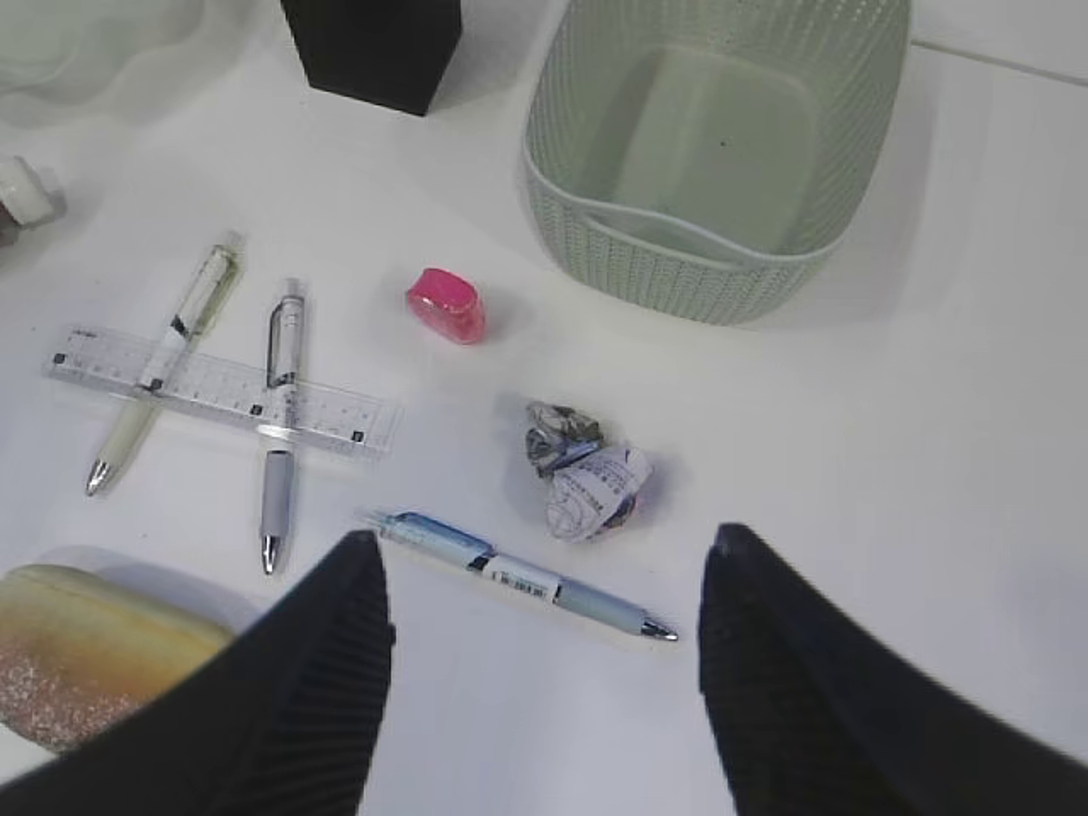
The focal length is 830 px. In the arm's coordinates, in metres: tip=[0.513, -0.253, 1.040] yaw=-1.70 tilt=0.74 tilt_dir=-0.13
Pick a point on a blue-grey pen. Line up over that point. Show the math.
Blue-grey pen: at (417, 531)
Going straight down, the gripper lands at: (529, 619)
Gap right in the image: about -0.049 m
Gap up in the image: about 0.038 m
Image right, in the arm's axes = (cos(yaw), sin(yaw)) = (cos(-1.70), sin(-1.70)) = (-0.129, -0.992)
Image up, in the arm's axes = (-sin(yaw), cos(yaw)) = (0.992, -0.129)
Move = gap right * image right + gap up * image up = -0.049 * (-0.129, -0.992) + 0.038 * (0.992, -0.129) = (0.044, 0.044) m
Goal = tip + move = (0.513, -0.253) + (0.044, 0.044) = (0.557, -0.209) m
Distance to move = sqrt(0.044^2 + 0.044^2) = 0.062 m
Lined up to begin with (within 0.02 m)? 0.062 >= 0.02, so no
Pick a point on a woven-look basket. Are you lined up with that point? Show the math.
Woven-look basket: at (704, 135)
Going straight down, the gripper lands at: (529, 619)
Gap right in the image: about 0.101 m
Gap up in the image: about 0.263 m
Image right, in the arm's axes = (cos(yaw), sin(yaw)) = (cos(-1.70), sin(-1.70)) = (-0.129, -0.992)
Image up, in the arm's axes = (-sin(yaw), cos(yaw)) = (0.992, -0.129)
Move = gap right * image right + gap up * image up = 0.101 * (-0.129, -0.992) + 0.263 * (0.992, -0.129) = (0.248, -0.134) m
Goal = tip + move = (0.513, -0.253) + (0.248, -0.134) = (0.761, -0.387) m
Distance to move = sqrt(0.248^2 + (-0.134)^2) = 0.282 m
Lined up (within 0.02 m)? 0.282 >= 0.02, so no
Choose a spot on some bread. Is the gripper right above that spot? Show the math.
Bread: at (92, 646)
Going straight down, the gripper lands at: (529, 619)
Gap right in the image: about -0.158 m
Gap up in the image: about -0.009 m
Image right, in the arm's axes = (cos(yaw), sin(yaw)) = (cos(-1.70), sin(-1.70)) = (-0.129, -0.992)
Image up, in the arm's axes = (-sin(yaw), cos(yaw)) = (0.992, -0.129)
Move = gap right * image right + gap up * image up = -0.158 * (-0.129, -0.992) + (-0.009) * (0.992, -0.129) = (0.011, 0.158) m
Goal = tip + move = (0.513, -0.253) + (0.011, 0.158) = (0.524, -0.095) m
Distance to move = sqrt(0.011^2 + 0.158^2) = 0.158 m
Lined up (within 0.02 m)? 0.158 >= 0.02, so no
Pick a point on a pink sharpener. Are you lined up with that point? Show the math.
Pink sharpener: at (444, 301)
Going straight down, the gripper lands at: (529, 619)
Gap right in the image: about -0.039 m
Gap up in the image: about 0.143 m
Image right, in the arm's axes = (cos(yaw), sin(yaw)) = (cos(-1.70), sin(-1.70)) = (-0.129, -0.992)
Image up, in the arm's axes = (-sin(yaw), cos(yaw)) = (0.992, -0.129)
Move = gap right * image right + gap up * image up = -0.039 * (-0.129, -0.992) + 0.143 * (0.992, -0.129) = (0.147, 0.020) m
Goal = tip + move = (0.513, -0.253) + (0.147, 0.020) = (0.660, -0.233) m
Distance to move = sqrt(0.147^2 + 0.020^2) = 0.148 m
Lined up (within 0.02 m)? 0.148 >= 0.02, so no
